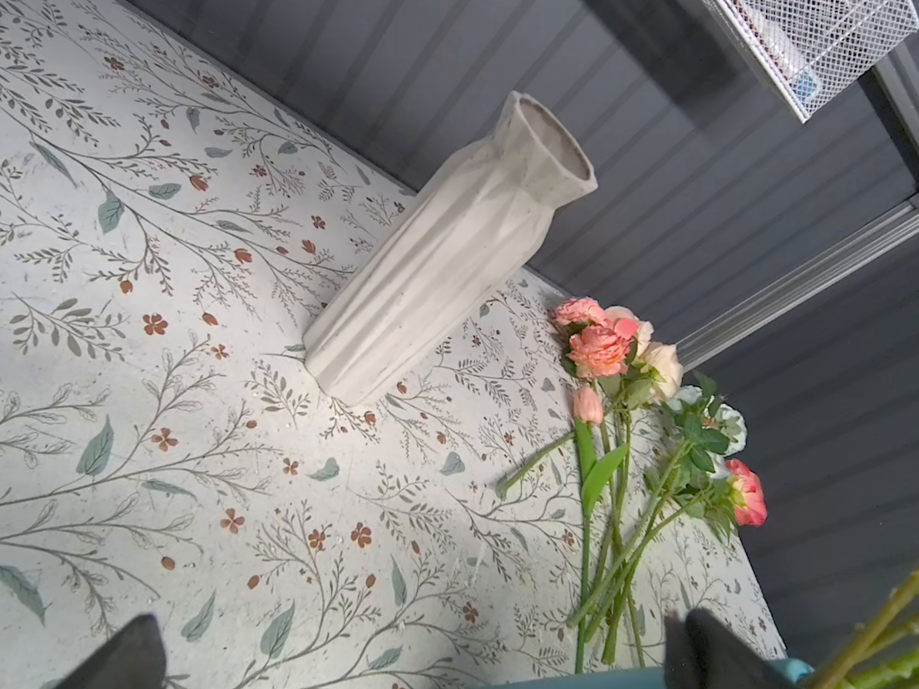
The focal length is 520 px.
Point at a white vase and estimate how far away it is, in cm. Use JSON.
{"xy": [447, 259], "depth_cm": 32.0}
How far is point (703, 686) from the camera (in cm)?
8.3
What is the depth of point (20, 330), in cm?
29.8
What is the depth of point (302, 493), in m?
0.36
